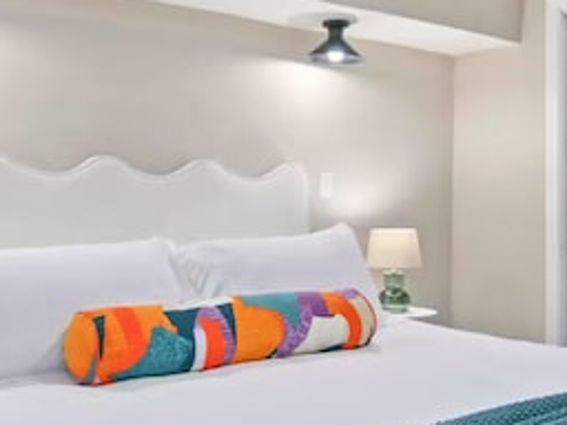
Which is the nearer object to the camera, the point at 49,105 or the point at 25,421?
the point at 25,421

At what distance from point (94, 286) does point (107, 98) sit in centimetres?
100

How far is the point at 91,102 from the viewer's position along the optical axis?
9.65 ft

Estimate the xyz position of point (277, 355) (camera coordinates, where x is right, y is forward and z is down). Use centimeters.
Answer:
(-2, 232, 44)

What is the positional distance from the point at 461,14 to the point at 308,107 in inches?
32.8

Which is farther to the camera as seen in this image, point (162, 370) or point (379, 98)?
point (379, 98)

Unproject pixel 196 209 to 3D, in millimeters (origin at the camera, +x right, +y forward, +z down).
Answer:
(-357, 3125, -10)

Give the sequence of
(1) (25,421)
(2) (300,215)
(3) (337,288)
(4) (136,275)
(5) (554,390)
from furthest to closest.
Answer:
(2) (300,215) > (3) (337,288) > (4) (136,275) > (5) (554,390) > (1) (25,421)

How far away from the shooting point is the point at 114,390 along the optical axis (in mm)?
1919

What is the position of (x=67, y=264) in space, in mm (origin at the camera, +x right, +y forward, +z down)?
(-634, 2235, 154)

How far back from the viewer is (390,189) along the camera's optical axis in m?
3.97

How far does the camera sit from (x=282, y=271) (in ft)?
8.92

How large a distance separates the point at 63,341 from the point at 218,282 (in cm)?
68

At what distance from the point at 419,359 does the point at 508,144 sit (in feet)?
6.67

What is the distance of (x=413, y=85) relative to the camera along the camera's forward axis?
4091mm

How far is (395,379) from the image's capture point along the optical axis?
6.70ft

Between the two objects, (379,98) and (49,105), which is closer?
(49,105)

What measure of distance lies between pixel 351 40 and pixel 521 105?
93 centimetres

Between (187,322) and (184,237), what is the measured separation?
0.94 metres

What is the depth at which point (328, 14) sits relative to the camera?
3301 millimetres

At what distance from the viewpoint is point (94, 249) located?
7.76ft

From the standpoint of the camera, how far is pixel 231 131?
3.35 metres

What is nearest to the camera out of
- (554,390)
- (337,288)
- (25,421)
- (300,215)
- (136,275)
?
(25,421)
